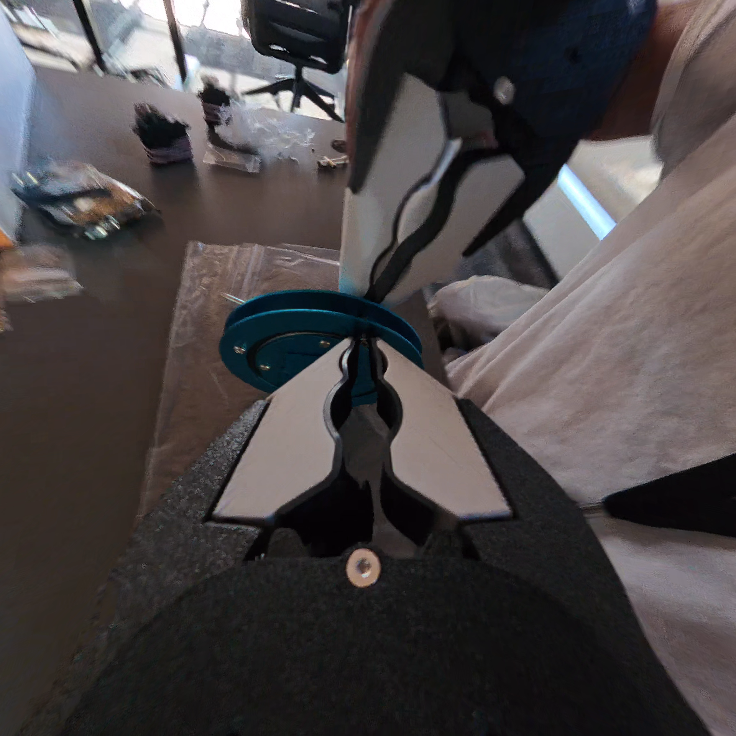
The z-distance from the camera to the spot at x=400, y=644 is 4.3 cm.
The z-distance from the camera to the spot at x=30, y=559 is 16.4 cm.
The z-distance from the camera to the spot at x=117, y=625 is 4.8 cm.
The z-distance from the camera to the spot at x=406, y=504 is 7.1 cm.
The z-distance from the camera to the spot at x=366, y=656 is 4.2 cm.
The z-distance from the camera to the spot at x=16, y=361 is 21.1 cm.
